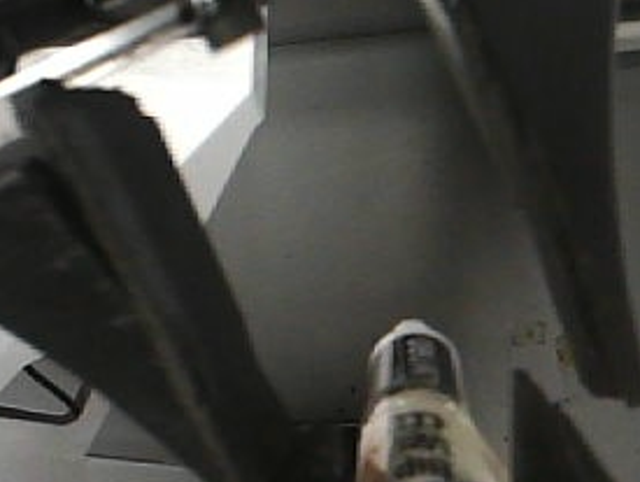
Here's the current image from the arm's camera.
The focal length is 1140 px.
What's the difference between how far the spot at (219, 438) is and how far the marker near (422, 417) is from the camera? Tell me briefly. by 1.6 inches
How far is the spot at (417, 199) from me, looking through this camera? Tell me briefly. It's 50.7 inches away.
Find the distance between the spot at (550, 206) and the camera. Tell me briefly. Roughly 6.3 inches from the viewpoint.
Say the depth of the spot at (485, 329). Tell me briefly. I'd say 47.8 inches.
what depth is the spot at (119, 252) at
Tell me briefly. Depth: 5.6 inches.
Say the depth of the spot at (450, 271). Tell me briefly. Estimated at 49.1 inches.
